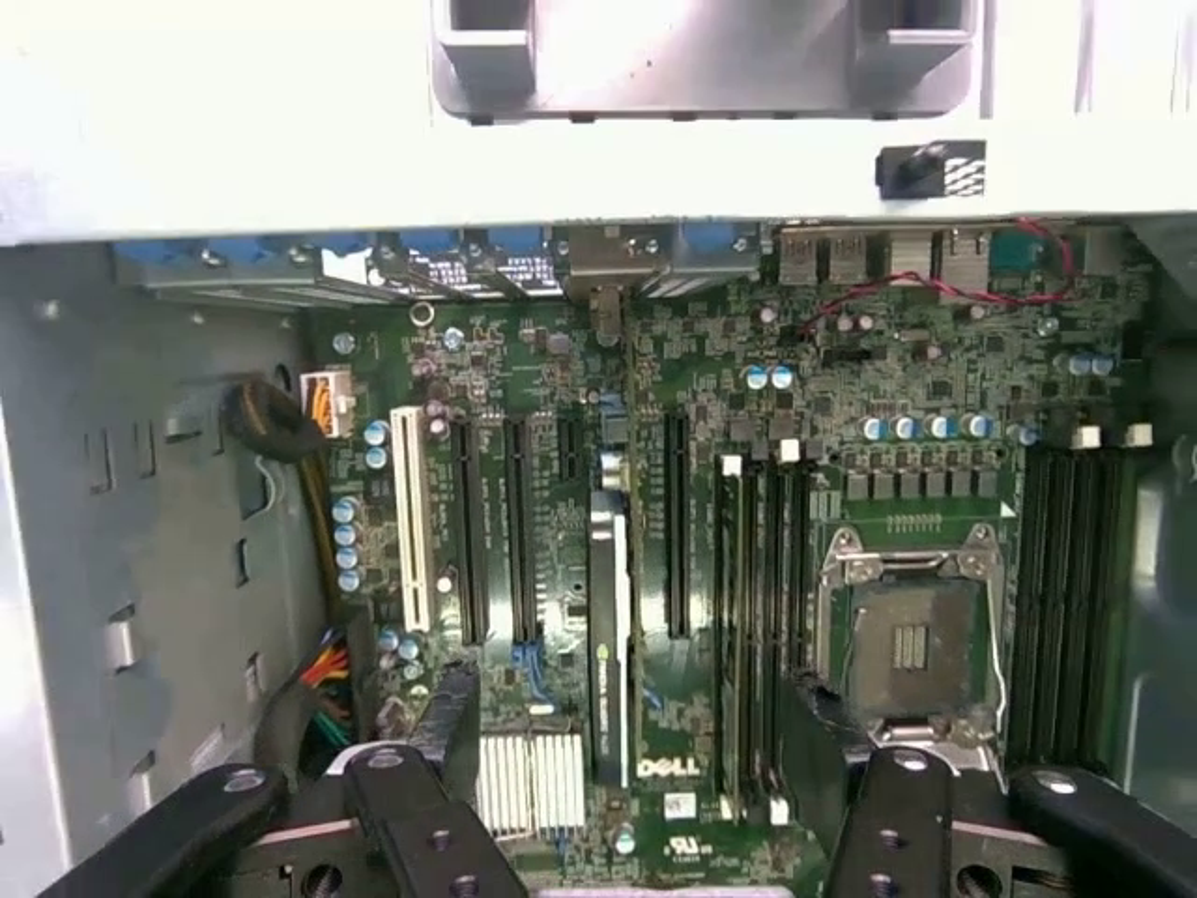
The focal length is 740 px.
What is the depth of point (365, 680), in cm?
28.3
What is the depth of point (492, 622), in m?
0.296
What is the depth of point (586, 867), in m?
0.314
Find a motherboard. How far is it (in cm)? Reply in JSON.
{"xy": [758, 504], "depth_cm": 28.9}
